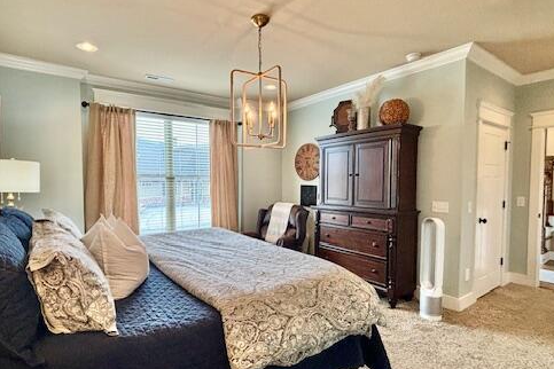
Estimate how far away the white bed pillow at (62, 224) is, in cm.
225.5
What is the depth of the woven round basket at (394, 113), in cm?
330.7
